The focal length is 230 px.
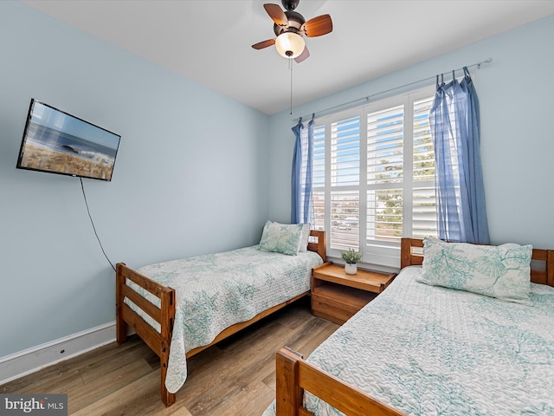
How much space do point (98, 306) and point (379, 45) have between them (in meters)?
3.48

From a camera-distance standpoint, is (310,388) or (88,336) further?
(88,336)

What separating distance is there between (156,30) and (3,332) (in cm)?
258

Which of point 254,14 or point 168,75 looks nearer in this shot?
point 254,14

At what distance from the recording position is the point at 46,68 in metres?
1.82

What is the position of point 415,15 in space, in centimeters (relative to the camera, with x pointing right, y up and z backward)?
(107, 148, -179)

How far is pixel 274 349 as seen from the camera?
80.4 inches

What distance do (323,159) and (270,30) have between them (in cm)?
159

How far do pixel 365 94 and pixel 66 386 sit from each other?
3.76 m

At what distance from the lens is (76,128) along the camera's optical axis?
1.70 meters

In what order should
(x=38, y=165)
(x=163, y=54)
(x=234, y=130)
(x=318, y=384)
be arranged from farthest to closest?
(x=234, y=130) → (x=163, y=54) → (x=38, y=165) → (x=318, y=384)

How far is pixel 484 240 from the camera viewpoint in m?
2.00

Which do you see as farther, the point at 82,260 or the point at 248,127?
the point at 248,127

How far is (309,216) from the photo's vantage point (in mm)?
3213

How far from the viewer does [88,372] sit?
1745mm

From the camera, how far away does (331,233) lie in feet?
9.97

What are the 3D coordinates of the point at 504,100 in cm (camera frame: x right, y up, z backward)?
(193, 91, -197)

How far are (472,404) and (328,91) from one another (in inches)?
122

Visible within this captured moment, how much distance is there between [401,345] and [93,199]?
249 cm

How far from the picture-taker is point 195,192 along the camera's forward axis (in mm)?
2828

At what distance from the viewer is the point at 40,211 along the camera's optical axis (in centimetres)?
180

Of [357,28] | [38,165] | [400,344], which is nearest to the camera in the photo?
[400,344]

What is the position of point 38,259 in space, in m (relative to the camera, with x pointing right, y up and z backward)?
(-1.84, -0.40, -1.79)
